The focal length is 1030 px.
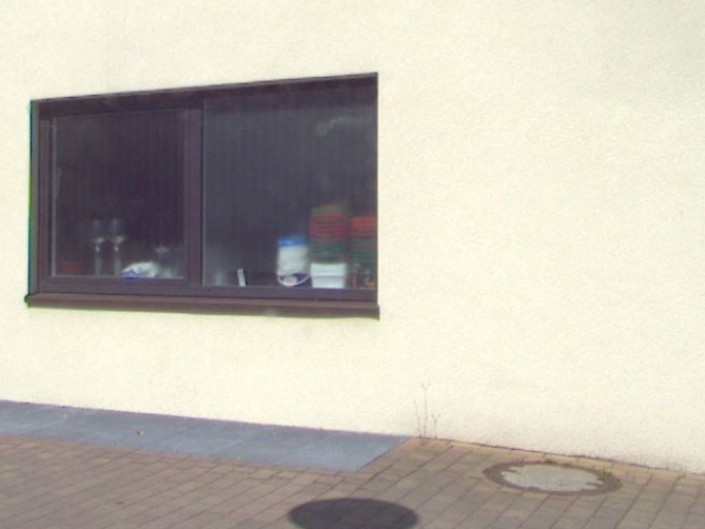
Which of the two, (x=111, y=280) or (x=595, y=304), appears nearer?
(x=595, y=304)

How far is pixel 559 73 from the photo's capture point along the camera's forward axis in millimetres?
6489

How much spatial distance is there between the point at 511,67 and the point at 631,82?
0.72 m

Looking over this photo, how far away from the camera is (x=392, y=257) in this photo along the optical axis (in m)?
6.90

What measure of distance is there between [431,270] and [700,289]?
159 centimetres

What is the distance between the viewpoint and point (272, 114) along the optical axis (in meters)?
7.27

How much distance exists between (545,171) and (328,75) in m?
1.58

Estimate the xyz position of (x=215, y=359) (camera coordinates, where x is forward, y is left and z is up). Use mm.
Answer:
(7404, 989, -661)

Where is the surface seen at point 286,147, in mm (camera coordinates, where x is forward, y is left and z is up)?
(7312, 480, 803)

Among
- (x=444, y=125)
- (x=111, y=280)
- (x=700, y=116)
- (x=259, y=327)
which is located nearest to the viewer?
(x=700, y=116)

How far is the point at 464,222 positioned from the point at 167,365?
7.98 ft

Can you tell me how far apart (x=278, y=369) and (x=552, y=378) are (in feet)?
6.08

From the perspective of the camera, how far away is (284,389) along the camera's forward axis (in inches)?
282

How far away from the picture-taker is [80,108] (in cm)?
788

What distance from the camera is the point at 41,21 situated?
7.95 meters

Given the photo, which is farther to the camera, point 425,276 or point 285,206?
point 285,206

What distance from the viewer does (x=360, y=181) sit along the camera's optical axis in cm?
707

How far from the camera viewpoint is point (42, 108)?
807 cm

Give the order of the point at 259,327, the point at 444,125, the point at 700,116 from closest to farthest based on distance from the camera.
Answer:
1. the point at 700,116
2. the point at 444,125
3. the point at 259,327

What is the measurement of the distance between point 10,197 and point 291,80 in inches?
103

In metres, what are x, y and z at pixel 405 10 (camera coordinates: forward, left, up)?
(6.81, -0.34, 1.61)

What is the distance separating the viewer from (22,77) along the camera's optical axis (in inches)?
316

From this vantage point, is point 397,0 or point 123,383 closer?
point 397,0
